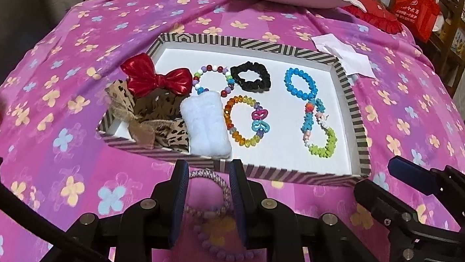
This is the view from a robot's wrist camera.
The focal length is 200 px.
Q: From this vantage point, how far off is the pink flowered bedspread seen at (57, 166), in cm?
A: 22.0 centimeters
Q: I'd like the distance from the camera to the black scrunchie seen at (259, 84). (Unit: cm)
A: 28.6 centimeters
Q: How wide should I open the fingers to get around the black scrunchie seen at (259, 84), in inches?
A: 2.3 inches
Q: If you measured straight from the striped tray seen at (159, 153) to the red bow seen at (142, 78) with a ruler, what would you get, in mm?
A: 117 millimeters
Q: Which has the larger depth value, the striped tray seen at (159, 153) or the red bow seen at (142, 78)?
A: The red bow
